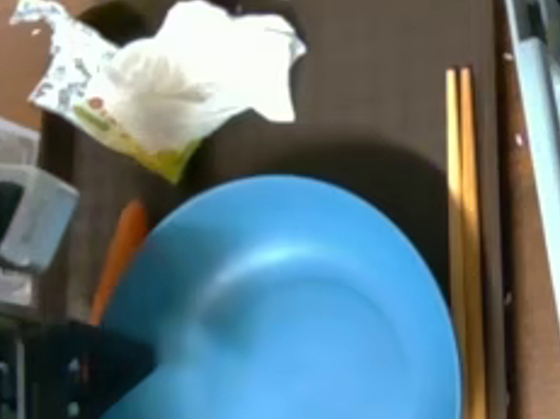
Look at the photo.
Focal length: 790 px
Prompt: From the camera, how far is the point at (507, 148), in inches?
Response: 14.5 in

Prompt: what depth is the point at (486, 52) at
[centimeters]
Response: 38.0 cm

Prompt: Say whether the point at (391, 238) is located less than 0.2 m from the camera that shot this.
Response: No

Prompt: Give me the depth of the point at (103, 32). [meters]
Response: 0.534 m

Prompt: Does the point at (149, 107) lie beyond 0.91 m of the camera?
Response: No

